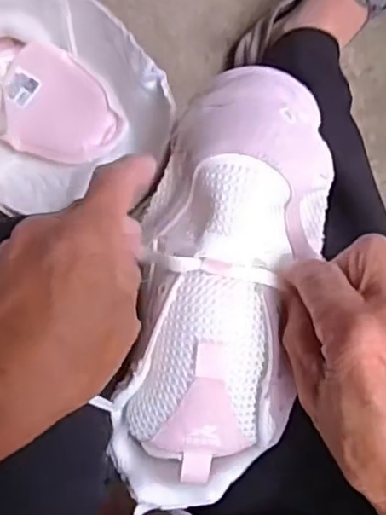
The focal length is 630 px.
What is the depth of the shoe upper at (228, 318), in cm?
34.3
